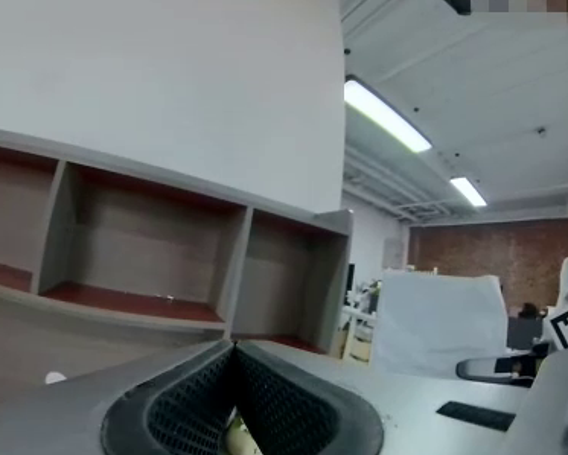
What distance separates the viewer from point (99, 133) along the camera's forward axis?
35.6cm

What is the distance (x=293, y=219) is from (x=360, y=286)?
289.2 cm

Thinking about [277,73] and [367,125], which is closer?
[277,73]

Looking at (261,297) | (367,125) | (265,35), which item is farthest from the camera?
(367,125)

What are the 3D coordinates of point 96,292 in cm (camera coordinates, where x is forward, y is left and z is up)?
(31.0, 32.2, -11.9)

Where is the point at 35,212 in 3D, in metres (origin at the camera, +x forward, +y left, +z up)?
(0.275, 0.456, 0.030)

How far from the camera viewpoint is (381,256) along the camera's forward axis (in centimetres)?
505.9

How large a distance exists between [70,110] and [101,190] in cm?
20.2

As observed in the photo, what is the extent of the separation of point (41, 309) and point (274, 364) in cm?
49.0

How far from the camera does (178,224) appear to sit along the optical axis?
1.443 feet

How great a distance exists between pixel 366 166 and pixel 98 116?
3.487 m

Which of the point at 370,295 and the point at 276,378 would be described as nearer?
the point at 276,378

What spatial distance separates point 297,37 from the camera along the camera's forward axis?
68.7cm

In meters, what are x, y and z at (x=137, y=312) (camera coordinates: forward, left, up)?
(0.290, 0.216, -0.133)

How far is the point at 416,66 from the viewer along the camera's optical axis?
1.662 meters

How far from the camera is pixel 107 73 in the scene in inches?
14.22

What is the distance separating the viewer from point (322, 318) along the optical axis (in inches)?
21.06

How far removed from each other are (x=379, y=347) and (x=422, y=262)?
5.282 m

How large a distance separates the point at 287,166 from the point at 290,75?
12.13 inches

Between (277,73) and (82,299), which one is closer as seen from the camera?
(82,299)

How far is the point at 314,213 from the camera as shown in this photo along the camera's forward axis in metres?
0.646

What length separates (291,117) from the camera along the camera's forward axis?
0.633 m

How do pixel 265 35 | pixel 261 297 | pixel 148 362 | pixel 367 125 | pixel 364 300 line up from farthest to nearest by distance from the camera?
pixel 364 300
pixel 367 125
pixel 265 35
pixel 261 297
pixel 148 362
